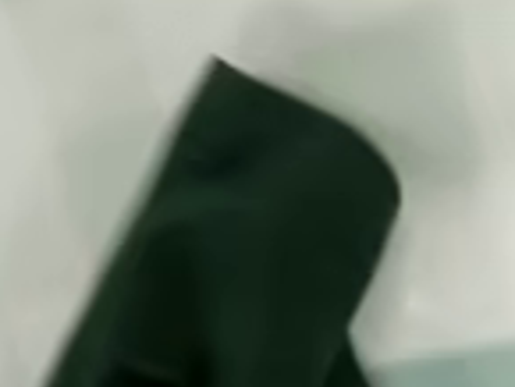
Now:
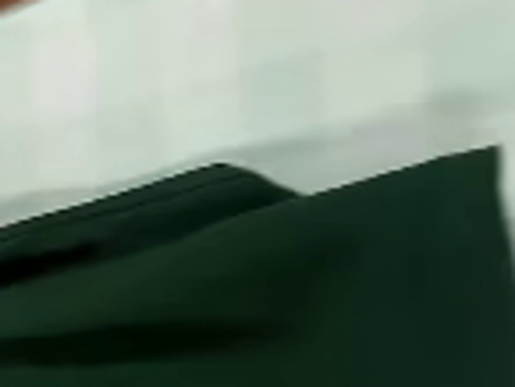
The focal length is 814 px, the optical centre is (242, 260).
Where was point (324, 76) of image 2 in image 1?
out of view
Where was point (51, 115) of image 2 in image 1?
out of view
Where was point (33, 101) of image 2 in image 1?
out of view
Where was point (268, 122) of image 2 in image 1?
out of view
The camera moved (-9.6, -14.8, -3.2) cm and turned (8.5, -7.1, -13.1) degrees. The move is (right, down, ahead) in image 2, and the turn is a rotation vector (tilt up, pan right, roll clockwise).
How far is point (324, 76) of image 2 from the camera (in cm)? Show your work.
In image 1: out of view, so can't triangulate
Depth by eye ≈ 31.2 cm
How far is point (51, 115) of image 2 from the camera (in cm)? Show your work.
In image 1: out of view, so can't triangulate
Depth by eye ≈ 39.1 cm
